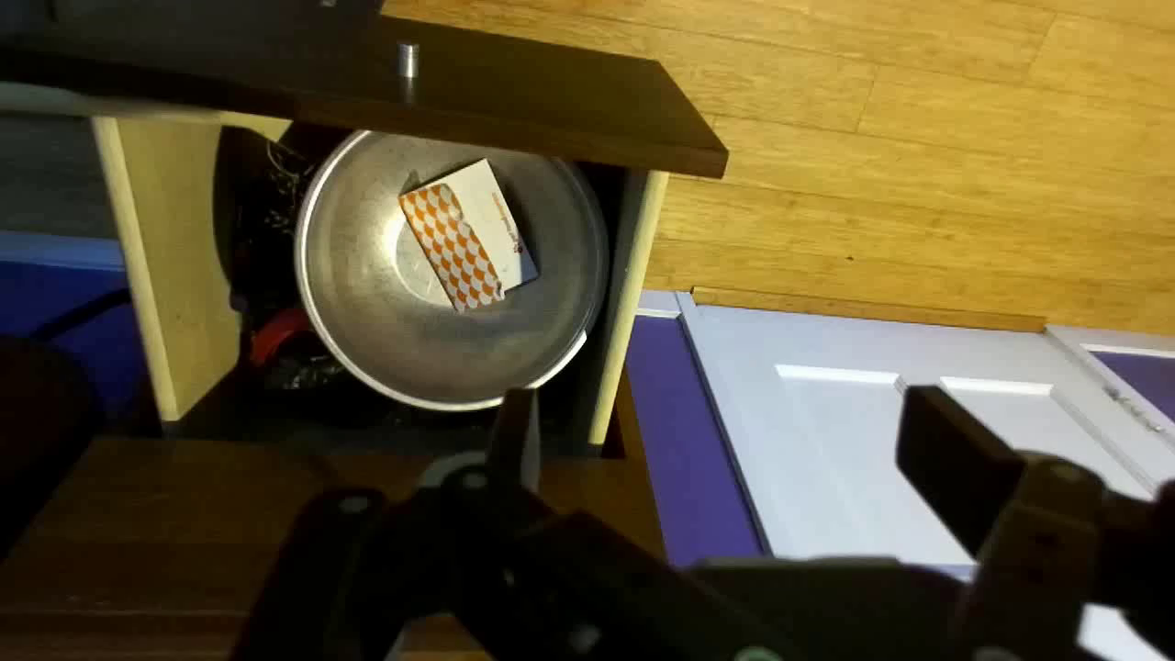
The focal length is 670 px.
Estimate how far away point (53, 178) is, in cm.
127.0
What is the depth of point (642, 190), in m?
0.390
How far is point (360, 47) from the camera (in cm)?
39.9
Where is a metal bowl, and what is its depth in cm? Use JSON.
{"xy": [541, 341], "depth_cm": 47.3}
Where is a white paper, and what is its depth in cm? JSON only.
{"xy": [496, 224], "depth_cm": 48.2}
